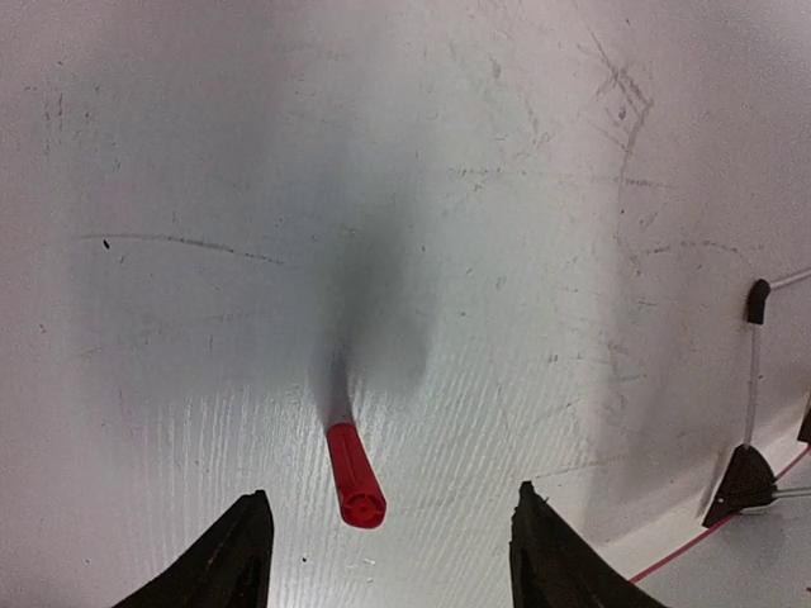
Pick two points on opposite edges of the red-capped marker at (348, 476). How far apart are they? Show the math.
Real size ≈ 1.1 cm
Edge pixels: (334, 480), (373, 472)
Apparent size = √((373 - 334)² + (480 - 472)²) = 40 px
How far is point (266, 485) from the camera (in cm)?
13.7
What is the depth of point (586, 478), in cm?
17.4
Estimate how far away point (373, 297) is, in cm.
13.3
